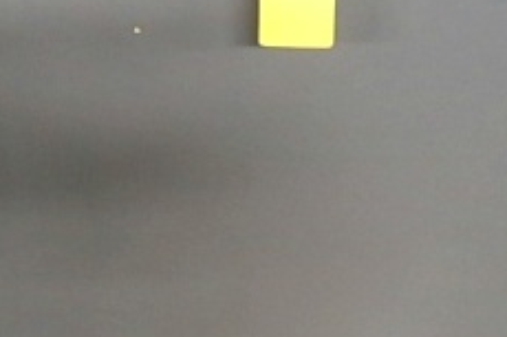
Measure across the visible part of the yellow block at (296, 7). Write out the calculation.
Actual size ≈ 5.1 cm
Edge pixels: (259, 7), (336, 7)
Size in the image = 336 − 259 = 77 px
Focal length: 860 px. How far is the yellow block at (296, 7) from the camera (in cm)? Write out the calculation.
Distance = focal length × actual size ÷ size in the image = 860 × 5.1 ÷ 77 = 57.0 cm
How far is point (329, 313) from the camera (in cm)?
66.1
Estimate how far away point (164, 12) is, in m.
0.611
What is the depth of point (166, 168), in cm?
63.8
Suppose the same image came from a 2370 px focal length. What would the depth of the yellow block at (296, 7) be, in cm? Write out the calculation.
Distance = focal length × actual size ÷ size in the image = 2370 × 5.1 ÷ 77 = 157.0 cm
